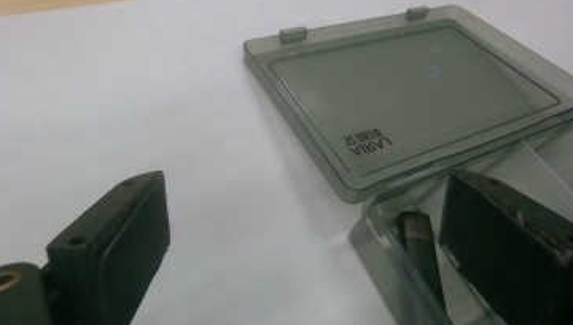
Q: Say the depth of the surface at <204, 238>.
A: 168 millimeters
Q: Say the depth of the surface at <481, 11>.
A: 330 millimeters
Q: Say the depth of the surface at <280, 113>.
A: 215 millimeters
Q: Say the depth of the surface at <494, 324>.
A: 169 millimeters
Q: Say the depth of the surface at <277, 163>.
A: 199 millimeters
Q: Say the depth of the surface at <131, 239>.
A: 72 millimeters
